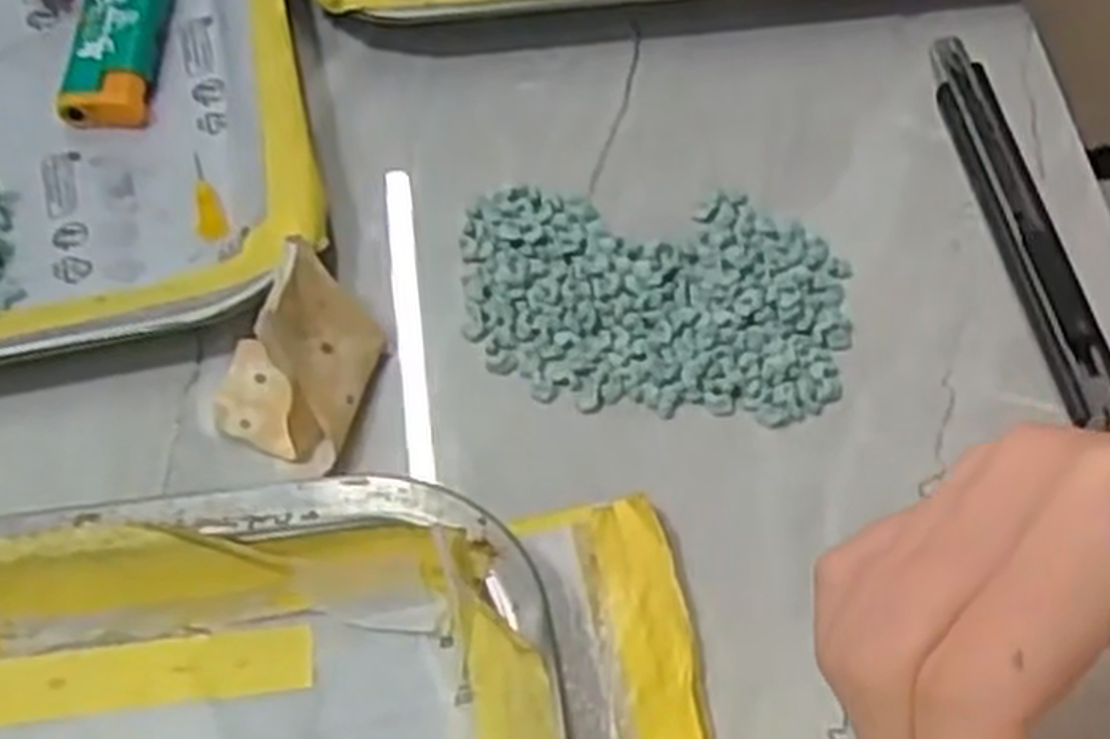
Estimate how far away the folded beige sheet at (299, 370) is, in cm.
31.6
